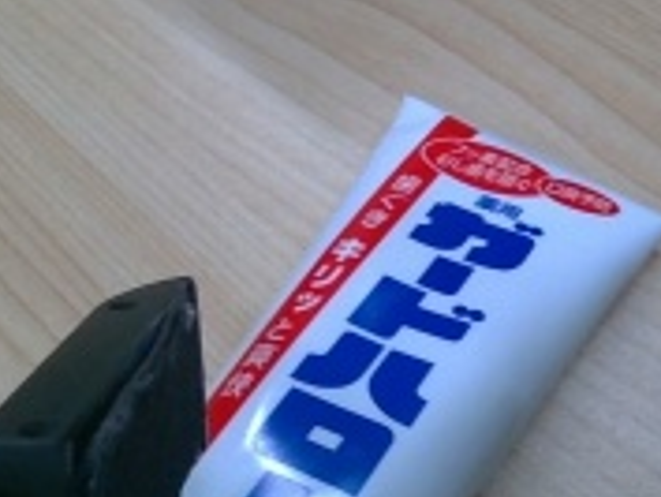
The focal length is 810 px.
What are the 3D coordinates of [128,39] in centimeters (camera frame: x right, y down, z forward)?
(-4.7, -5.0, 20.0)

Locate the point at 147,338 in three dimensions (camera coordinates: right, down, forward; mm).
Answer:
(-17, 9, 81)

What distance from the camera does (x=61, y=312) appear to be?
16.6cm

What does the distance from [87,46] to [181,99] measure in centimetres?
2.9

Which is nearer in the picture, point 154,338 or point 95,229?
point 154,338

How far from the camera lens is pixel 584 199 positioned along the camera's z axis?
15.1 centimetres

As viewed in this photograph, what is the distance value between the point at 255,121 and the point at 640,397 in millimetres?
101

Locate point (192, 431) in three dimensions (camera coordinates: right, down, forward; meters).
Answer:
(-0.015, 0.020, 0.090)

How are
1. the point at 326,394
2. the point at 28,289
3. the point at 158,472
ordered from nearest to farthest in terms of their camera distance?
the point at 158,472, the point at 326,394, the point at 28,289

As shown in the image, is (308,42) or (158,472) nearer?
(158,472)

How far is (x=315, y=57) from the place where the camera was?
194 mm

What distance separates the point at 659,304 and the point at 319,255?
0.070 m

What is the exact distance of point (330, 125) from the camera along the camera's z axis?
0.605 feet

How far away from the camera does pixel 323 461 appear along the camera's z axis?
0.115 meters

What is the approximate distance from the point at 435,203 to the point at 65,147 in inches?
3.43

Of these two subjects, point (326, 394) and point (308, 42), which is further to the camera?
point (308, 42)

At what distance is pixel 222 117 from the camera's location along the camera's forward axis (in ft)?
0.613

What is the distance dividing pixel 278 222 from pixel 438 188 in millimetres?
39

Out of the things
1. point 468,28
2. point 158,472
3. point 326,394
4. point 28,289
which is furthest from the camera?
point 468,28

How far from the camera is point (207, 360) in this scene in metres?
0.159

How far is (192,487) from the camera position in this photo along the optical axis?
11.3 centimetres

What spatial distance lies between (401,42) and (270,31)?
1.25 inches

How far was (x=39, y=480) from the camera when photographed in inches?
2.49
